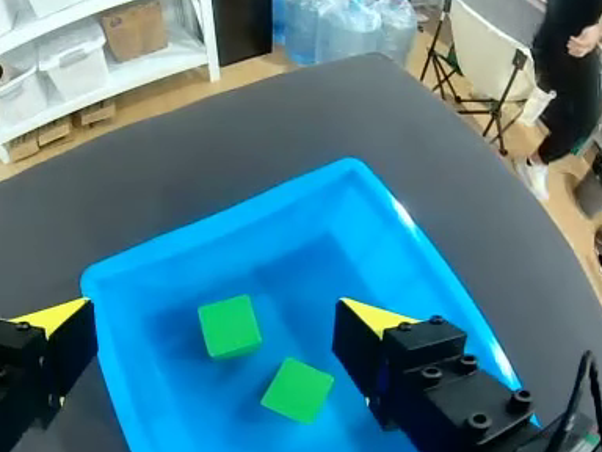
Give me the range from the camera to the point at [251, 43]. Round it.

1.47 m

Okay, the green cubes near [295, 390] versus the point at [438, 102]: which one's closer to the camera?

the green cubes near [295, 390]

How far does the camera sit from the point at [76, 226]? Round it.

0.23 m

